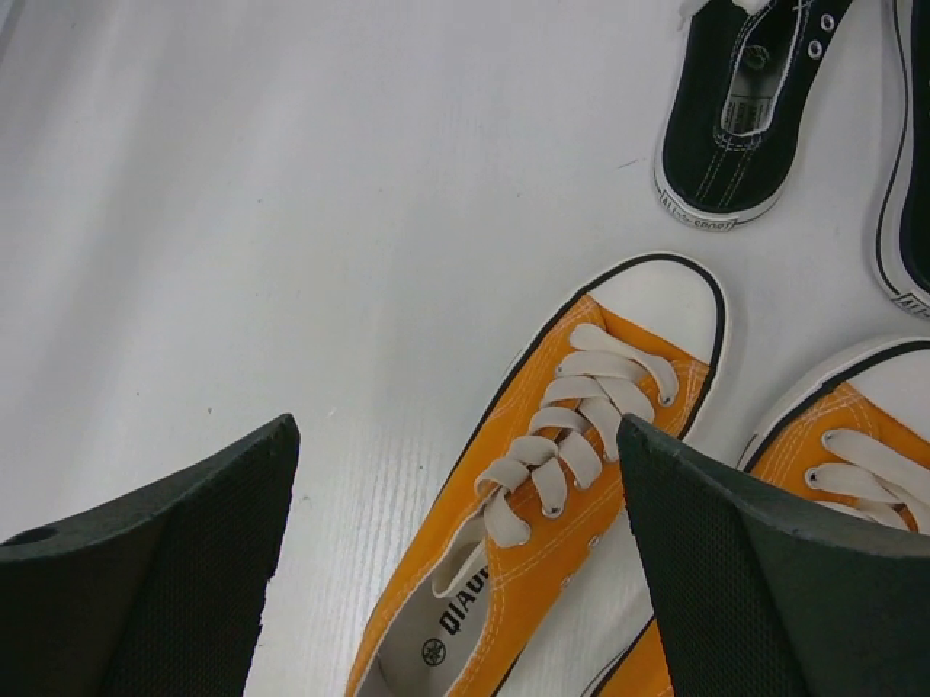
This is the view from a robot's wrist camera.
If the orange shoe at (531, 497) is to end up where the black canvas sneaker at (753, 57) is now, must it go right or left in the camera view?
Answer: right
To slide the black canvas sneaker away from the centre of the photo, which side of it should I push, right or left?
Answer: left
